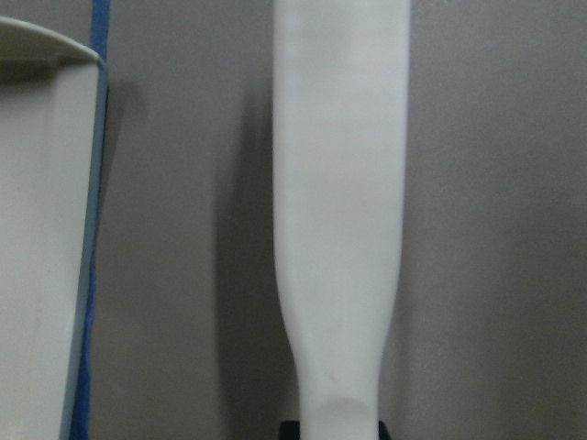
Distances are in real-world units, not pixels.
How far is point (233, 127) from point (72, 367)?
0.154 meters

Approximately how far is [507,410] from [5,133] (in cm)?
30.8

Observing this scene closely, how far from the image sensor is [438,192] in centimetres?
23.0

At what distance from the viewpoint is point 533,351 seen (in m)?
0.229

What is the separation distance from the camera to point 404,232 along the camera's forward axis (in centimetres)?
22.9

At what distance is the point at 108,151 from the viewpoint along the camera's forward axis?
23.0cm

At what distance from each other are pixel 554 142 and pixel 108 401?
0.916 ft

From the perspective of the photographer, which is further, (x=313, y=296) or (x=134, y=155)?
(x=134, y=155)

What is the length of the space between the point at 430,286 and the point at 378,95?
0.454ft

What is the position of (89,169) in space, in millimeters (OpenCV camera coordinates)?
(-109, -26, 226)

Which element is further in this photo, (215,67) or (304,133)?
(215,67)

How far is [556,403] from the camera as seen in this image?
228 millimetres

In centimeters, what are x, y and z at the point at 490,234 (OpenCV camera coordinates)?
(10.6, 0.8, 23.0)

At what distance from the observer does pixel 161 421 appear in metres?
0.228

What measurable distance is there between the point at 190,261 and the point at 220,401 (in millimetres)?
77

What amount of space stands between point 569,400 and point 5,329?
30.5 cm

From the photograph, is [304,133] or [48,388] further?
[48,388]

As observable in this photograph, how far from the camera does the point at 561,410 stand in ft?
0.747

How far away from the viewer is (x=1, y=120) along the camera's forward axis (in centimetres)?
22.7

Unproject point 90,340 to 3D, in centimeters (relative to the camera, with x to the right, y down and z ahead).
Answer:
(-11.0, 6.6, 22.9)

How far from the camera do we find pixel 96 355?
0.750 ft
